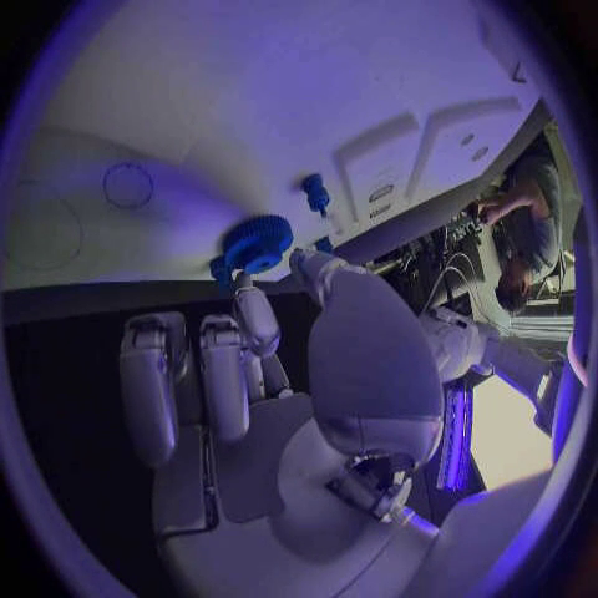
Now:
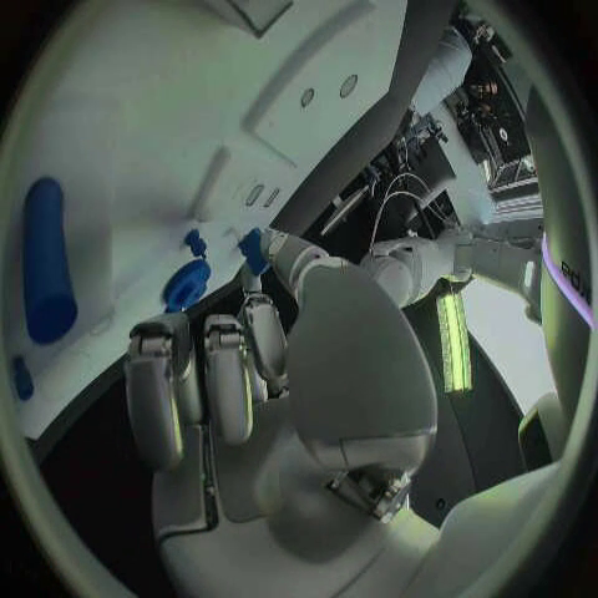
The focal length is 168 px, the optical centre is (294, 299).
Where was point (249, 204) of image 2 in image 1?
[366, 201]
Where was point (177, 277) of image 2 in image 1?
[262, 221]
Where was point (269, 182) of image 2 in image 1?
[390, 193]
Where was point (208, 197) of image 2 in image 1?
[371, 149]
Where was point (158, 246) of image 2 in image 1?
[290, 148]
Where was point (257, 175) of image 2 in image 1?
[396, 174]
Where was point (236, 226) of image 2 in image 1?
[336, 216]
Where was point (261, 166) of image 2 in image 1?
[403, 168]
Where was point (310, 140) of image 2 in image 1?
[431, 179]
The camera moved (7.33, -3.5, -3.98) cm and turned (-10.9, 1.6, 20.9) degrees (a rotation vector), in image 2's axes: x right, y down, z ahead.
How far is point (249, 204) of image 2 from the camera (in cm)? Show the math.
Match in image 1: (366, 201)
Lens distortion: too large to triangulate
Depth by eye: about 15.7 cm
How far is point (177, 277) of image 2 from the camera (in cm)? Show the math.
Match in image 1: (262, 221)
Lens distortion: too large to triangulate
Depth by eye: about 14.3 cm
